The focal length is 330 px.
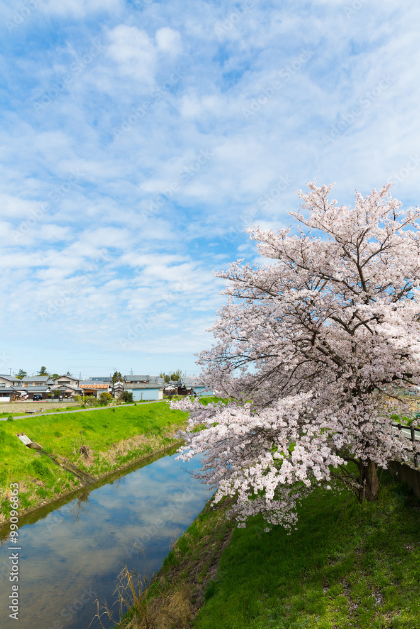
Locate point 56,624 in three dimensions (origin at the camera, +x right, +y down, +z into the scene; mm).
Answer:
(-5555, 11282, 12008)

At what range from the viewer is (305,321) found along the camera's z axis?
1143cm

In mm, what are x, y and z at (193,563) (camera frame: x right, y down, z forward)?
(-745, 11336, 15055)

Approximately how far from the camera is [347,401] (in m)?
11.6

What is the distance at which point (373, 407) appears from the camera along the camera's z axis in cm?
1077

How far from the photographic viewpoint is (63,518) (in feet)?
68.8

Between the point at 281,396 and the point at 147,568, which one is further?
the point at 147,568

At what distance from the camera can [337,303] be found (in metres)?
12.3

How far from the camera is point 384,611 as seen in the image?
26.3 feet

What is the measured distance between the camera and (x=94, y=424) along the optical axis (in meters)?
37.9

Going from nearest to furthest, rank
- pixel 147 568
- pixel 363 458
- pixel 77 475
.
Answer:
pixel 363 458
pixel 147 568
pixel 77 475

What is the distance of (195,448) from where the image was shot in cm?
898

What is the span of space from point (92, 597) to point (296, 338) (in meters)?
13.4

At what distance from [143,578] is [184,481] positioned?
46.3ft

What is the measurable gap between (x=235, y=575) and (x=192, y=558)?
4.33m

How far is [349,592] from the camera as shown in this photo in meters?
9.06

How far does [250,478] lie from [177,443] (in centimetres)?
3778

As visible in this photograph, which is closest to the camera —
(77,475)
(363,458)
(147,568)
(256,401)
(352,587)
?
(352,587)

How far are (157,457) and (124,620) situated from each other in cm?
2633

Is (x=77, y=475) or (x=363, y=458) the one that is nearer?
(x=363, y=458)

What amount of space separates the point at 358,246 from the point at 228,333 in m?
5.44

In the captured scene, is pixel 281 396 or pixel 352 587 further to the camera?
pixel 281 396

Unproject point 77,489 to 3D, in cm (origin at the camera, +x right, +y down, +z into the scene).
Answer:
(-1018, 1346, 2547)
